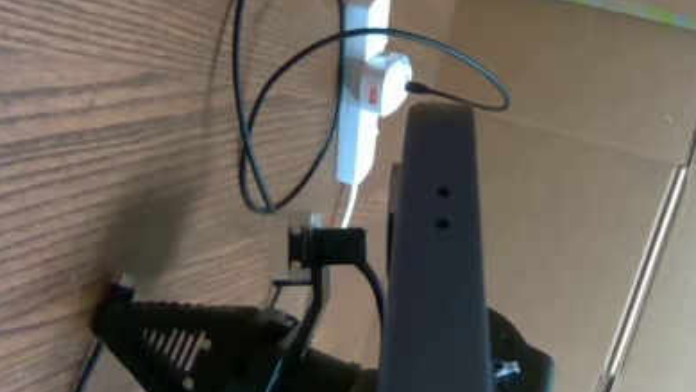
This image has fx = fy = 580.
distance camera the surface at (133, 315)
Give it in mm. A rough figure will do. It's roughly 322 mm from the lens.
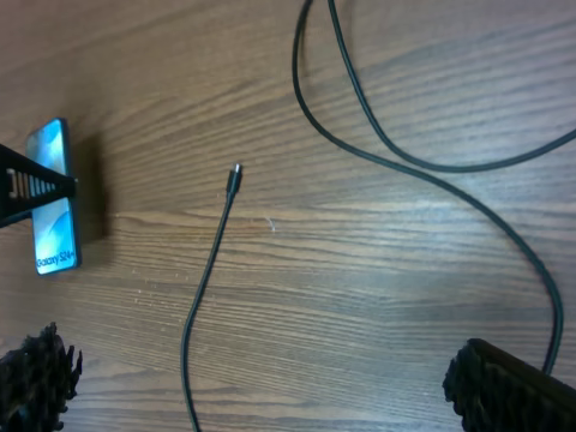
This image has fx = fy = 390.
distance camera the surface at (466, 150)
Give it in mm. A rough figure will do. It's roughly 285 mm from the lens.
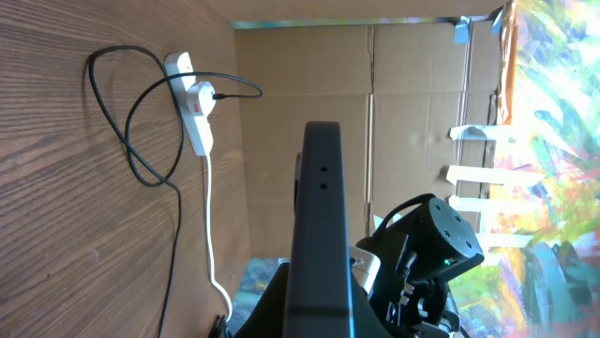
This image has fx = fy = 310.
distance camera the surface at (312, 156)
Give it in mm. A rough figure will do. It's roughly 104 mm from the lens.
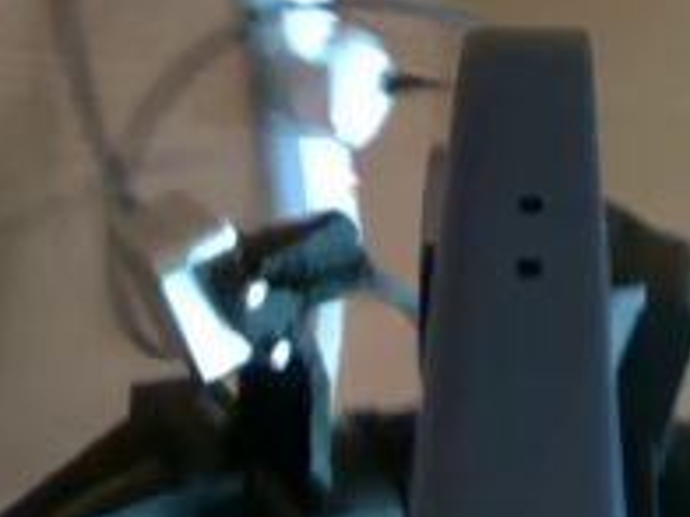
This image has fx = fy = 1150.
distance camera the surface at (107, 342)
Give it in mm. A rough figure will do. It's roughly 483 mm from the lens.
